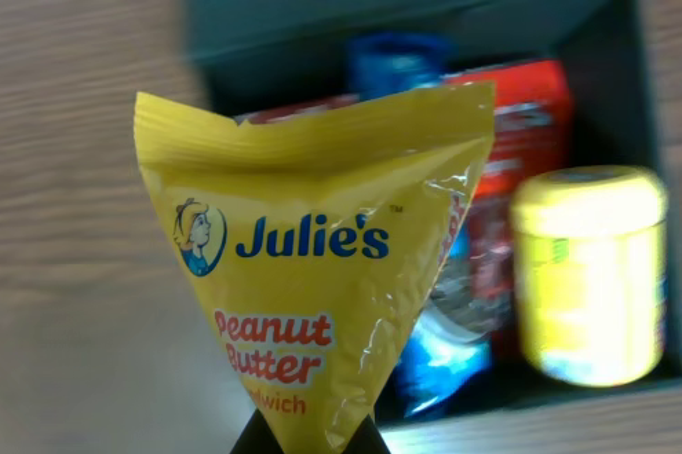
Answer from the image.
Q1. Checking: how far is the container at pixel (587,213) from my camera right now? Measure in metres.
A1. about 0.179 metres

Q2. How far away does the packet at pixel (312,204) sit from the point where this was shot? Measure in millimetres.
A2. about 74 millimetres

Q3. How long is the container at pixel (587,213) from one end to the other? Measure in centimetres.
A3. about 9.6 centimetres

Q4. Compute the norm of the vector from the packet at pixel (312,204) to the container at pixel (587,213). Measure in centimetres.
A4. about 15.3 centimetres

